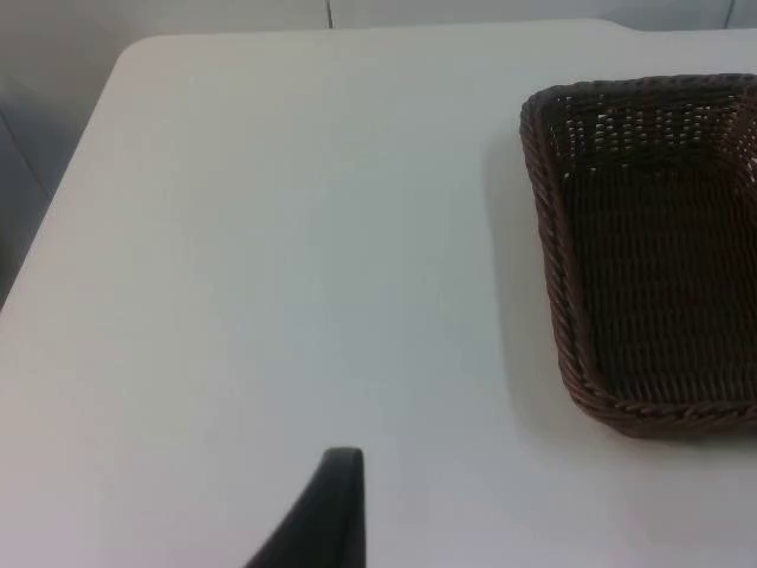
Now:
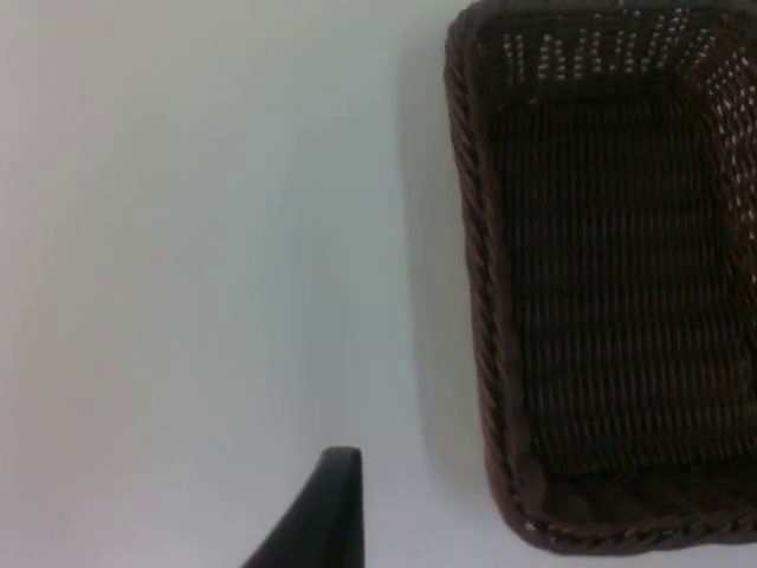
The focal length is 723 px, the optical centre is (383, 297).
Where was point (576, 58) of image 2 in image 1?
[625, 133]
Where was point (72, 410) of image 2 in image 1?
[221, 357]
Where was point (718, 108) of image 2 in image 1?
[748, 165]
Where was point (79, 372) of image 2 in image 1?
[229, 332]
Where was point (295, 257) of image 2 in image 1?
[401, 264]
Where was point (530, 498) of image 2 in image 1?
[600, 397]
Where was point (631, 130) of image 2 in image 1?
[676, 184]
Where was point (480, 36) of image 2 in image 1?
[547, 111]
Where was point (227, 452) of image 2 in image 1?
[340, 391]
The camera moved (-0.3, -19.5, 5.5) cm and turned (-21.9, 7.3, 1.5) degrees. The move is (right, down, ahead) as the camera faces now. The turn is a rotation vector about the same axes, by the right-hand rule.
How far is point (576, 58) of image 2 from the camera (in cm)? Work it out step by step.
In image 1: (625, 133)
Lens distortion: small
Without the rotation = (625, 133) rotated by (21.9, -7.3, -1.5) degrees = (550, -196)
Parallax in y = -196 - 58 = -254 px
Pixels from centre = -196 - 297 = -493 px
Depth = (focal length × move down - pixels from centre × move ahead) / parallax = (723 × (-19.5) - (-493) × 5.5) / (-254) = (-14098.5 - (-2711.5)) / (-254) = -11387 / (-254) = 44.8 cm
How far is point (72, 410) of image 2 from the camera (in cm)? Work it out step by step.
In image 1: (221, 357)
Lens distortion: small
Without the rotation = (221, 357) rotated by (21.9, -7.3, -1.5) degrees = (108, 76)
Parallax in y = 76 - 410 = -334 px
Pixels from centre = 76 - 297 = -221 px
Depth = (focal length × move down - pixels from centre × move ahead) / parallax = (723 × (-19.5) - (-221) × 5.5) / (-334) = (-14098.5 - (-1215.5)) / (-334) = -12883 / (-334) = 38.6 cm
